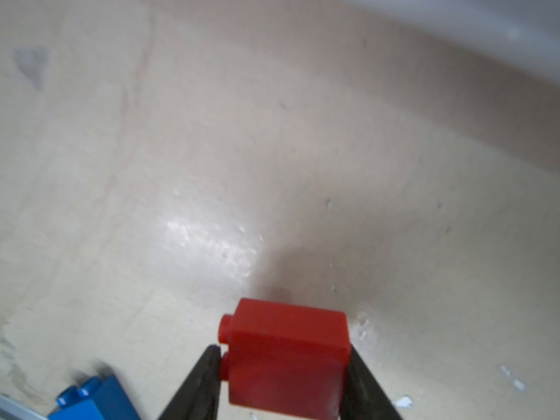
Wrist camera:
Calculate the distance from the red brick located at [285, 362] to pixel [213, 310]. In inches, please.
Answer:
~2.2 inches
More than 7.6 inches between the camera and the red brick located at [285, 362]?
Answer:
no
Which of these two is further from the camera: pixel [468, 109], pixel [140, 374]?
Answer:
pixel [140, 374]
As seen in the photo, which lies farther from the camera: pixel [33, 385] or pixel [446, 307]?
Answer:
pixel [33, 385]
